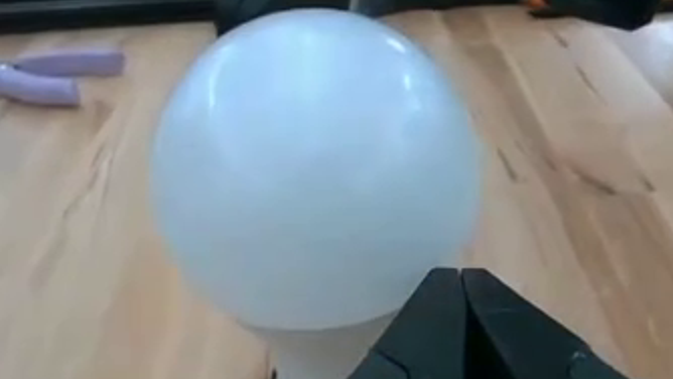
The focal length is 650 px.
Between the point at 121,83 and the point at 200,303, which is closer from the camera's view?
the point at 200,303

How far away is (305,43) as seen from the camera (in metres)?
0.112

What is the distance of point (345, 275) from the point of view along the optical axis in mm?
104

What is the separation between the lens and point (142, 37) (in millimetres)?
555

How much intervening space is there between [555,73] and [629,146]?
0.104m

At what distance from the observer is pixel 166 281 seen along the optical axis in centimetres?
30.4

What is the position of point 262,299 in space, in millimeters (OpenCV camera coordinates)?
(-11, 18, 107)

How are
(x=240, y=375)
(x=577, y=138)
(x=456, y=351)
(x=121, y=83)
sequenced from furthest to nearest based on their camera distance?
(x=121, y=83) → (x=577, y=138) → (x=240, y=375) → (x=456, y=351)

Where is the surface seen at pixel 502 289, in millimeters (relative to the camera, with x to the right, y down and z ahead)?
(24, 14, 93)

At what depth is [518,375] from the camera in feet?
0.222

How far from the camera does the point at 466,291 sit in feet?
0.302

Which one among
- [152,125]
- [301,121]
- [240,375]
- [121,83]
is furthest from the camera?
[121,83]

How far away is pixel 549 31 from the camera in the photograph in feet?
1.677

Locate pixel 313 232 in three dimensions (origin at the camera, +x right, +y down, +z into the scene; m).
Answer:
(-0.003, 0.007, 0.102)

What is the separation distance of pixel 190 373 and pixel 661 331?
0.186 meters

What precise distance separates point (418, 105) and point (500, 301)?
0.122 feet

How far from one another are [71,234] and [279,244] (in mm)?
266

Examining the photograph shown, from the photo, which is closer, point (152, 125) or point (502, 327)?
point (502, 327)

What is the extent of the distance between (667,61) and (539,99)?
0.118m

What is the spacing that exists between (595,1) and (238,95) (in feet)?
0.413

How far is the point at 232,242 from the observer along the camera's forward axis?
0.344ft

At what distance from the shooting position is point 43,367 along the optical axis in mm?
269

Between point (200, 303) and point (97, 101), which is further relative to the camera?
point (97, 101)
